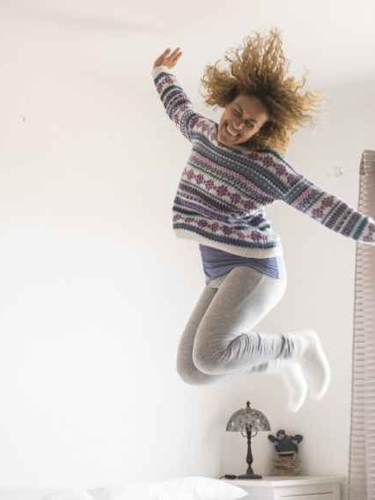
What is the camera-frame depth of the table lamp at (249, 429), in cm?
418.0
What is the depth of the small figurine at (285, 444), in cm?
427.3
